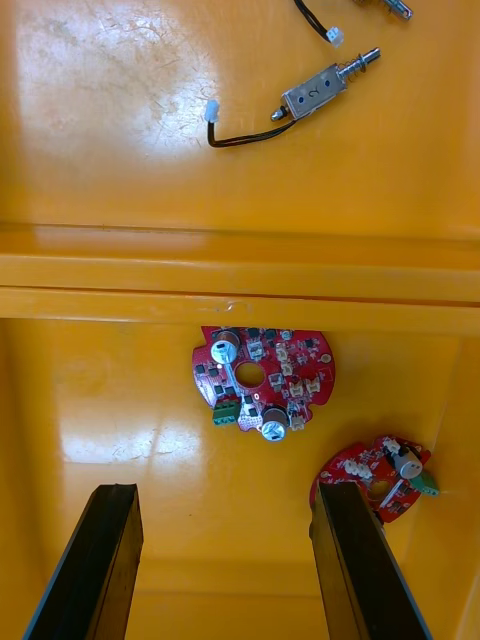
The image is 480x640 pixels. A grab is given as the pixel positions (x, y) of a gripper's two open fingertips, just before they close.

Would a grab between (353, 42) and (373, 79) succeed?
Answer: Yes

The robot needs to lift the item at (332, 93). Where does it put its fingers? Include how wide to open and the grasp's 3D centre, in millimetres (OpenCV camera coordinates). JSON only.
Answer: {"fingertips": [[303, 57], [337, 122]], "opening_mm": 37, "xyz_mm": [48, -117, 207]}

